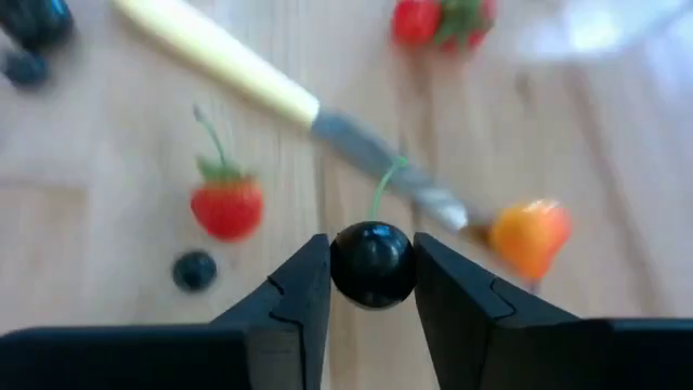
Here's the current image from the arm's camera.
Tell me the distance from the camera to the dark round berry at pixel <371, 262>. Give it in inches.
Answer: 3.7 inches
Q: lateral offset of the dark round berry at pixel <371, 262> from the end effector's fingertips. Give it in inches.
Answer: Left: 0.1 inches
